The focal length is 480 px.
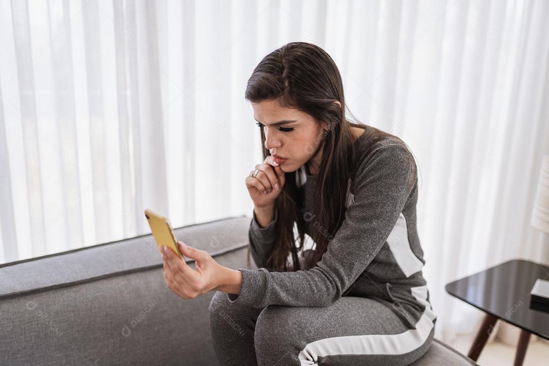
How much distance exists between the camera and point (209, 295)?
4.30 ft

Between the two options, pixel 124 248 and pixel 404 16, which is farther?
pixel 404 16

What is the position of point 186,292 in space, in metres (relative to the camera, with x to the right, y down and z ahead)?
(-0.17, 0.21, 0.94)

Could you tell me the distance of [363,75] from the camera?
1.85m

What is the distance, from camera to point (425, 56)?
1940mm

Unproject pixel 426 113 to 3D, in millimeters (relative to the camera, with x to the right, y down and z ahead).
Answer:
(629, -289, 2004)

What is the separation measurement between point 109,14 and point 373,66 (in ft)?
3.22

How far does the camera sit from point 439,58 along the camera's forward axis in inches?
76.9

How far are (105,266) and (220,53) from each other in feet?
2.52

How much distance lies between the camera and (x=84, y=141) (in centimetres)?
141

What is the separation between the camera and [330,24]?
1752mm

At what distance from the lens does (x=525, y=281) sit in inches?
59.6

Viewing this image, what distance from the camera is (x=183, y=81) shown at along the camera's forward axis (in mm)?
1537

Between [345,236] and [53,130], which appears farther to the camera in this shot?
[53,130]

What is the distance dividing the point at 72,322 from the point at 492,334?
2.01m

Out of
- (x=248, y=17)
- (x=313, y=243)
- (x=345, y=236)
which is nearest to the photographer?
(x=345, y=236)

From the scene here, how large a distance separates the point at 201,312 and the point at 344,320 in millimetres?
417

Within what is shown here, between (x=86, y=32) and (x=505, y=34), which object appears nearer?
(x=86, y=32)

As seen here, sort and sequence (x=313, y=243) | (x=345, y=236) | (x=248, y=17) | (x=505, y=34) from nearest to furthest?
1. (x=345, y=236)
2. (x=313, y=243)
3. (x=248, y=17)
4. (x=505, y=34)

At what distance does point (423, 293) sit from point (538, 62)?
147 cm

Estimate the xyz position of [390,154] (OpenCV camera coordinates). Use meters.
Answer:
(0.26, -0.06, 1.08)

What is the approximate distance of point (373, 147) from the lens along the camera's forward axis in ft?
3.70

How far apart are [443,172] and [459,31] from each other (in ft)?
1.93
